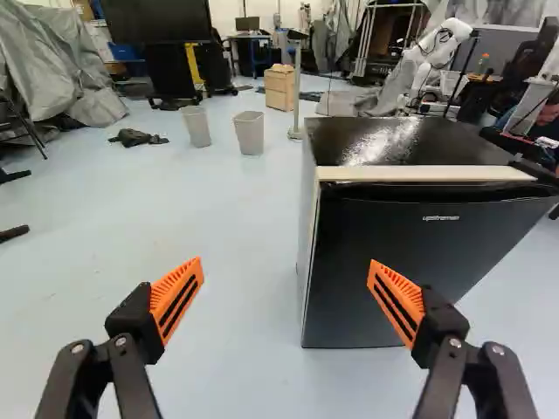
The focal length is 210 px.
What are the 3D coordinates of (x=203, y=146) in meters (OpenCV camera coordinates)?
(-1.016, -0.863, 2.499)

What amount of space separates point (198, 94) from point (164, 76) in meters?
0.63

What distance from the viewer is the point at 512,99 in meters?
1.85

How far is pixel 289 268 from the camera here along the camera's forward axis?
47.06 inches

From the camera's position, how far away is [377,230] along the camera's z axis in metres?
0.43

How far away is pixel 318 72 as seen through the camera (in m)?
7.01

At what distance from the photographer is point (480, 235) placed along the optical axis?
43.9cm

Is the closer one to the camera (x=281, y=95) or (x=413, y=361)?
(x=413, y=361)

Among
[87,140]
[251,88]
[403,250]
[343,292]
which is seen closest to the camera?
[403,250]

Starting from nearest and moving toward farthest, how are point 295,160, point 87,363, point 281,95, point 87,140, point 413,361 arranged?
point 87,363 → point 413,361 → point 295,160 → point 87,140 → point 281,95

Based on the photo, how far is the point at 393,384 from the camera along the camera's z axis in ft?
2.59

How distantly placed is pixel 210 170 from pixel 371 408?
2.08m

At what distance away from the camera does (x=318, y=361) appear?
0.85 meters

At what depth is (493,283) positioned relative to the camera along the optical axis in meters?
1.11

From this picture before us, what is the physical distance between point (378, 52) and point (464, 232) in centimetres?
597.0

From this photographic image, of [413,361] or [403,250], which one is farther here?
[413,361]

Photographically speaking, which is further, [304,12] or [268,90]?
[304,12]

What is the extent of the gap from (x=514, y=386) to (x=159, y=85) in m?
4.98

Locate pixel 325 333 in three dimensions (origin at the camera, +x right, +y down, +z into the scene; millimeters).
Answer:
(138, 431, 775)

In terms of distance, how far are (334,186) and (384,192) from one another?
0.305 ft

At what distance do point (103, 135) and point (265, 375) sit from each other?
365.8 cm

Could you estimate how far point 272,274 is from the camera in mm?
1163

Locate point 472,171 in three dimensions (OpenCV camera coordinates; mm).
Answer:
(371, -93, 412)
